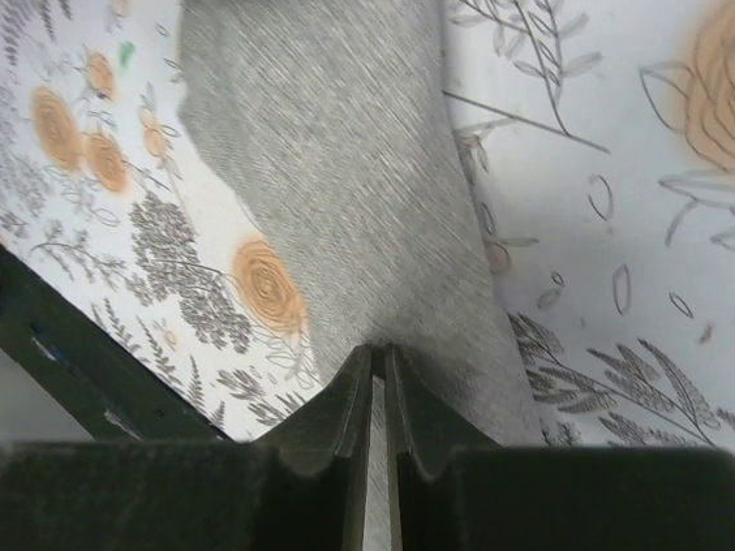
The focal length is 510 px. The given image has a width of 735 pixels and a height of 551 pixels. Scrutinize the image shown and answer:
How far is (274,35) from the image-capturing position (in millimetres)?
155

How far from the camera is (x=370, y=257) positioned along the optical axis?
16.3 cm

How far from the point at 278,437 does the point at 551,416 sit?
0.336ft

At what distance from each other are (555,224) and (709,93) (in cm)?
4.3

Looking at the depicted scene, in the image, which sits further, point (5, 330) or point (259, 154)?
point (5, 330)

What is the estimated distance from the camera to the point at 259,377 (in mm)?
235

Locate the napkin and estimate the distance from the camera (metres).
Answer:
(331,155), 0.159 metres

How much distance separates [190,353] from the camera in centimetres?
26.2

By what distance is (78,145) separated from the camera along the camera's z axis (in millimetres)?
251

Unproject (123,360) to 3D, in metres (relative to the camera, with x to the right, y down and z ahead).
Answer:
(-0.148, 0.052, 0.313)

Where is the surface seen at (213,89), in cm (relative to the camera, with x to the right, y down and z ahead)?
(-5.3, -6.4, 17.9)

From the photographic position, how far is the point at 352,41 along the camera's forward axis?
142mm

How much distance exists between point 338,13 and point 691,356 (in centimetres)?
12.9

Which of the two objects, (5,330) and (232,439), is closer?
(232,439)

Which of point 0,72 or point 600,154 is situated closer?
point 600,154

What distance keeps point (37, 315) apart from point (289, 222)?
11.12 inches

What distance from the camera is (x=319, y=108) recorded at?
0.155m

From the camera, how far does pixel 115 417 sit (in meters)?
0.350
